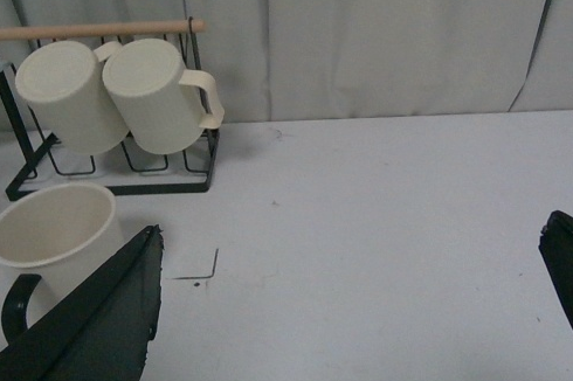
Wrist camera up/down from the gripper's centerline toward the white mug at pixel (x=56, y=234) = down
the white mug at pixel (x=56, y=234) depth (from camera) = 0.403 m
jaw tip to the cup at pixel (x=152, y=89) distance = 0.347 m
side offset from the jaws to the white mug at pixel (x=56, y=234) = left 0.216 m
